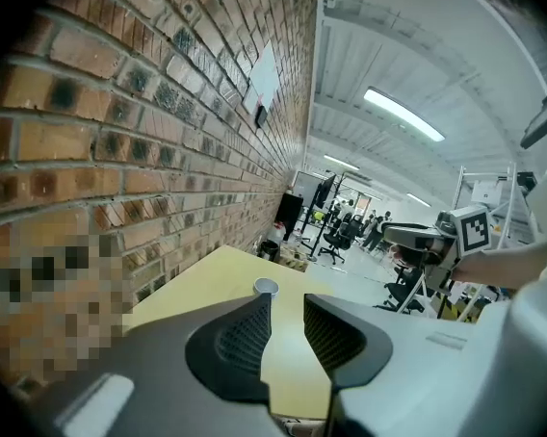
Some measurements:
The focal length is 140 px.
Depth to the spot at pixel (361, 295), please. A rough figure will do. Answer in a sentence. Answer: I'd estimate 1.9 m.
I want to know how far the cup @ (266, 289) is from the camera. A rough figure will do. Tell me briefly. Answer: Approximately 0.4 m.
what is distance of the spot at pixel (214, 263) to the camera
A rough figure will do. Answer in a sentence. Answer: The camera is 0.6 m from the spot at pixel (214, 263).
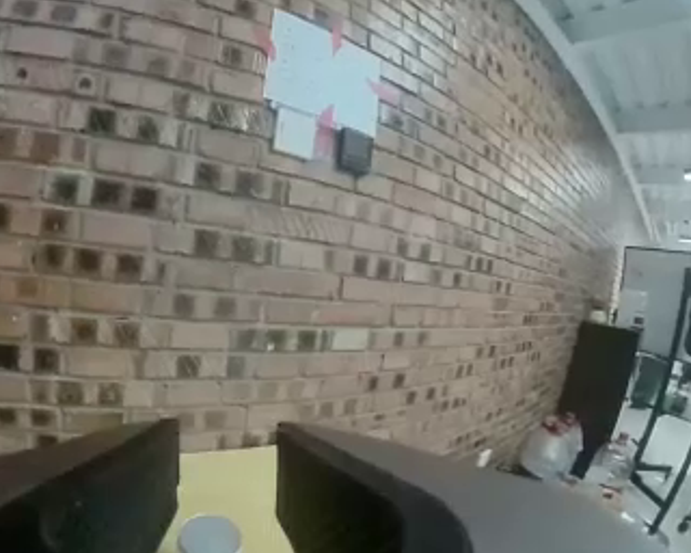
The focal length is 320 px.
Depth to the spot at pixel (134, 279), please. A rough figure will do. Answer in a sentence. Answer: I'd estimate 0.5 m.
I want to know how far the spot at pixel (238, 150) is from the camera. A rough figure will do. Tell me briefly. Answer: Approximately 0.6 m.
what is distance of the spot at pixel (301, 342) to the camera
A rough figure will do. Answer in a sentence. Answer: The camera is 0.7 m from the spot at pixel (301, 342).
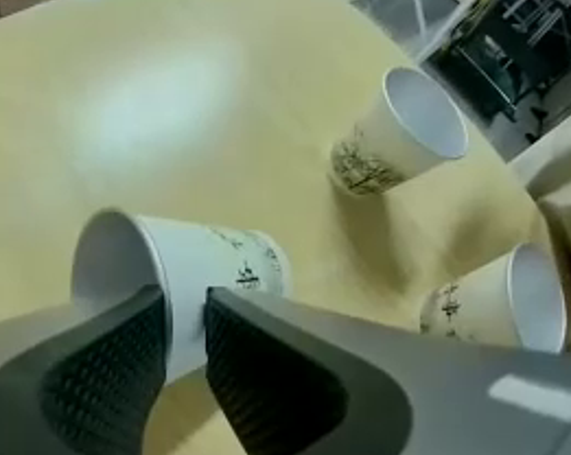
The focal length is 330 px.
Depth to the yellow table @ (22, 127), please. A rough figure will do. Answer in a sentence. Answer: I'd estimate 0.2 m.
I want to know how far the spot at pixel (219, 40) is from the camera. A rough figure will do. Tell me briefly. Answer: Approximately 0.3 m.
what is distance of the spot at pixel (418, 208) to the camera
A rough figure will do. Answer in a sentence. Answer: The camera is 0.3 m from the spot at pixel (418, 208).
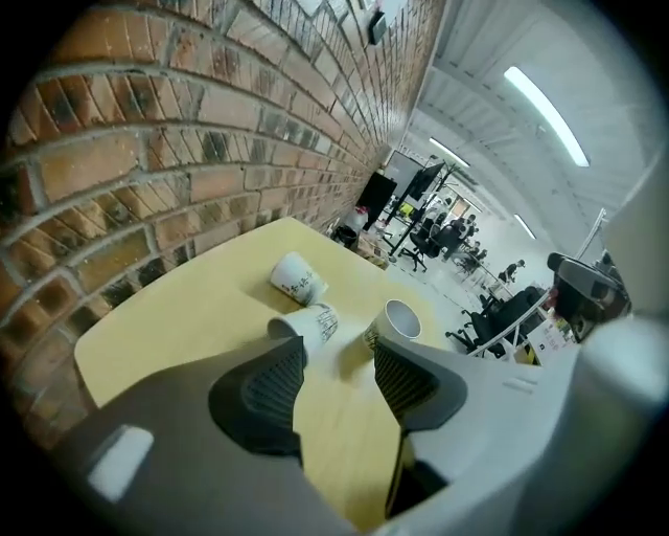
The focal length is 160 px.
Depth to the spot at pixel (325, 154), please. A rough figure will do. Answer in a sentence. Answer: I'd estimate 0.5 m.
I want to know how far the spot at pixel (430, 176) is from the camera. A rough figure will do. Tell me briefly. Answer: Approximately 2.0 m.
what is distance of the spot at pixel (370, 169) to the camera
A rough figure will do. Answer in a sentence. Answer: The camera is 1.7 m from the spot at pixel (370, 169).
